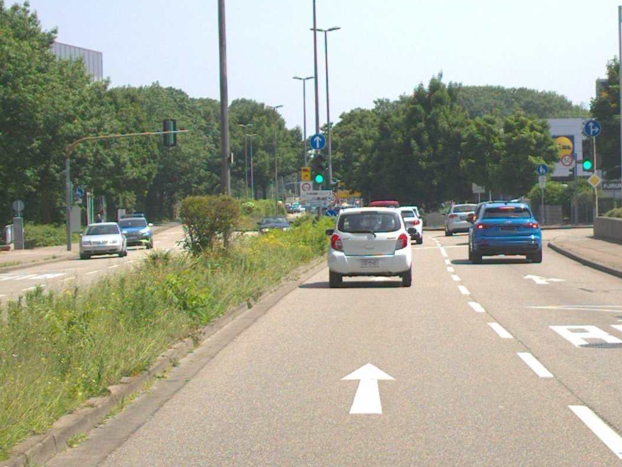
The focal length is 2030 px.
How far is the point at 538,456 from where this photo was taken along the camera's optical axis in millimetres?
12577

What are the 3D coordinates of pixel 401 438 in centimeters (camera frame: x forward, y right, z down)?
(1355, 60, 136)

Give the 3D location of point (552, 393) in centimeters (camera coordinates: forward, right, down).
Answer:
(1685, 201, 132)

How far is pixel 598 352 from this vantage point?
21.4m

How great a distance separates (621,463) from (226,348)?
10.1 m

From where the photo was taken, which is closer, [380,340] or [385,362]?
[385,362]

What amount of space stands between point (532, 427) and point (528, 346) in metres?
8.08

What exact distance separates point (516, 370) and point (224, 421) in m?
5.31

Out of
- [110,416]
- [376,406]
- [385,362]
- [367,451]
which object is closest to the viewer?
[367,451]

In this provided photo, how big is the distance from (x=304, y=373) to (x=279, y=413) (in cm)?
361

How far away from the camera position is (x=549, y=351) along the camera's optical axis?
2159 centimetres

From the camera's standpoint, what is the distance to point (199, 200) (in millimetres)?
35920

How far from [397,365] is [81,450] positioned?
288 inches

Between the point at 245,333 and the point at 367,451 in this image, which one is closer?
the point at 367,451

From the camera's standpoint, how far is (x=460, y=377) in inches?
726

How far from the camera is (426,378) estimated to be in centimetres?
1818

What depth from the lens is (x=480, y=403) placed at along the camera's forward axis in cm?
1599

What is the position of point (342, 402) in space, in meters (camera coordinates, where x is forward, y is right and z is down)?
(16.01, 0.25, 1.32)

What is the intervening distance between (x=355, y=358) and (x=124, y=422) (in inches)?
246

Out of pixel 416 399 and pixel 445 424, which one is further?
pixel 416 399

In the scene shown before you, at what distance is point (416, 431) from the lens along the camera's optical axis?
45.9ft

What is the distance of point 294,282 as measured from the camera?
37.3 meters

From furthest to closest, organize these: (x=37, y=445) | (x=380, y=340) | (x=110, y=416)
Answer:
(x=380, y=340), (x=110, y=416), (x=37, y=445)
